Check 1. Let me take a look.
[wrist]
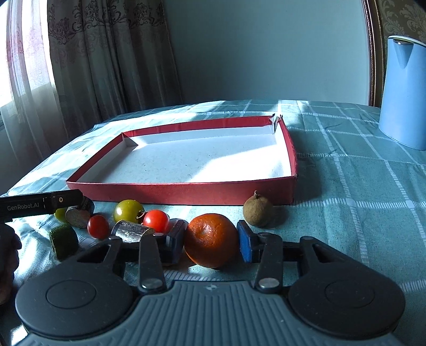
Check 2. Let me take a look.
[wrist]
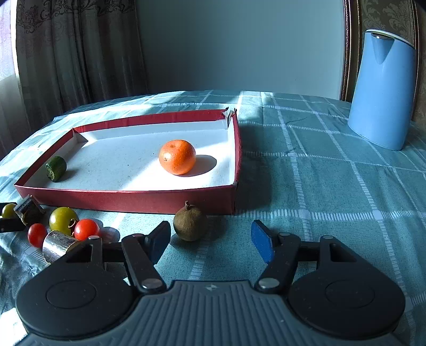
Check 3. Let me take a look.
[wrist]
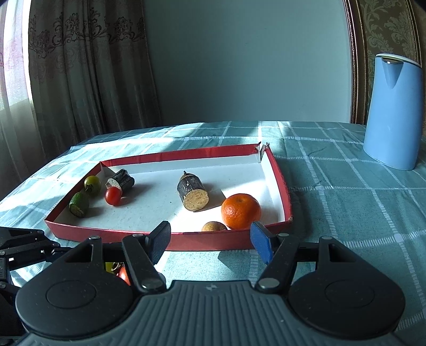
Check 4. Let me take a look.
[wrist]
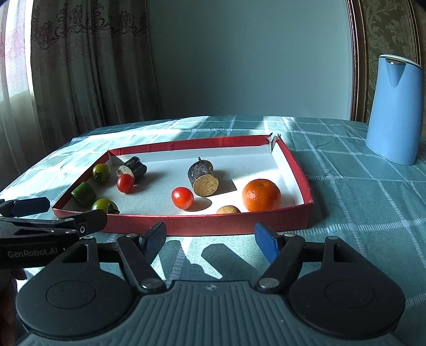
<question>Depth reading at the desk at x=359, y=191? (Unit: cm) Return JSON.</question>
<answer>{"estimate_cm": 22.5}</answer>
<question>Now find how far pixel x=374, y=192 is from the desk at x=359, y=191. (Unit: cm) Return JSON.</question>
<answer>{"estimate_cm": 2.8}</answer>
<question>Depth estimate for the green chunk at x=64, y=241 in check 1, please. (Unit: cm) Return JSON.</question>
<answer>{"estimate_cm": 15.8}</answer>
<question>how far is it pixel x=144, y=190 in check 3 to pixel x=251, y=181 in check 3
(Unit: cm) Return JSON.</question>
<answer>{"estimate_cm": 16.8}</answer>
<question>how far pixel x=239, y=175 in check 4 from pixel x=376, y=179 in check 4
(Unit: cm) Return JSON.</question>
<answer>{"estimate_cm": 23.4}</answer>
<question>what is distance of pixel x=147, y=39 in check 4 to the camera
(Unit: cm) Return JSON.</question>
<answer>{"estimate_cm": 108.5}</answer>
